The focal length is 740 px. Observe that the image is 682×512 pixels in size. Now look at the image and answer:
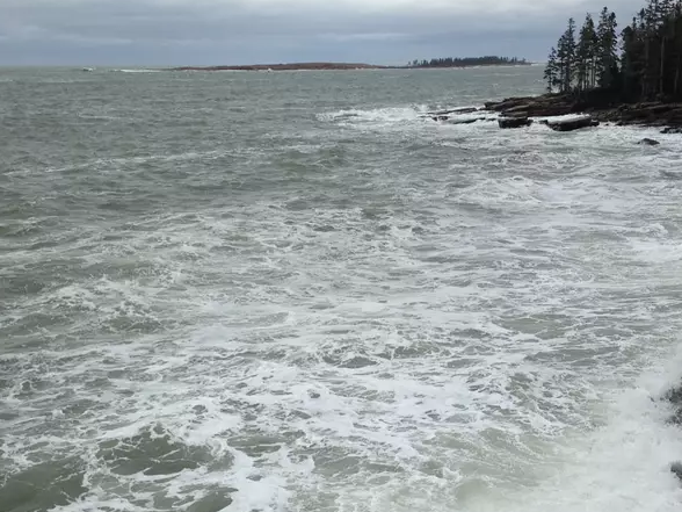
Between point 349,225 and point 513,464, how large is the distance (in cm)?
1544

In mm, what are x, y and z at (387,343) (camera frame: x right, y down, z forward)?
(889, 1615, 13800)

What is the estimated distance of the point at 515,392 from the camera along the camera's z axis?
447 inches

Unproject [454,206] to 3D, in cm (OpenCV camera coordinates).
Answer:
(425, -187, 2744)

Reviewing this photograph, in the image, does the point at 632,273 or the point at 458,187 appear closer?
the point at 632,273

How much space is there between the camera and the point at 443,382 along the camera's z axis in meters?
12.0

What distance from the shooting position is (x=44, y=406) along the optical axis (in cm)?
1197

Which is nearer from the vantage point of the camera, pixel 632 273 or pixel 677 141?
pixel 632 273

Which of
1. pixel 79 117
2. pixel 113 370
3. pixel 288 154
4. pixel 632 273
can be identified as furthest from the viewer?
pixel 79 117

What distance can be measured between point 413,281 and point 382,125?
50742 millimetres

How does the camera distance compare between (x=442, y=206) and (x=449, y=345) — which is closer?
(x=449, y=345)

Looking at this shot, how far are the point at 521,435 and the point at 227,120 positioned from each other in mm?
65567

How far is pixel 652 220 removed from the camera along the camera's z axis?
23214 mm

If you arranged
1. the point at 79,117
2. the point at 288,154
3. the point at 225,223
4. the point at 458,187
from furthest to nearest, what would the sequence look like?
the point at 79,117
the point at 288,154
the point at 458,187
the point at 225,223

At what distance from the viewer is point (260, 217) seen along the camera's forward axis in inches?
1011

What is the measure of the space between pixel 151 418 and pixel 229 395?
4.06 feet

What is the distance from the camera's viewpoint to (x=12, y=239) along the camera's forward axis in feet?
74.8

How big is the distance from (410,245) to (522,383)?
10073mm

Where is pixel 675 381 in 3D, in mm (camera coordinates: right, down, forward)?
(5313, 1999, 11322)

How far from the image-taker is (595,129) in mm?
58618

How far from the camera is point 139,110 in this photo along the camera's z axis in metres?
82.5

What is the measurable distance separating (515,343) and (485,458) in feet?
13.7

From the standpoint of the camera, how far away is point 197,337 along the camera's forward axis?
1461cm
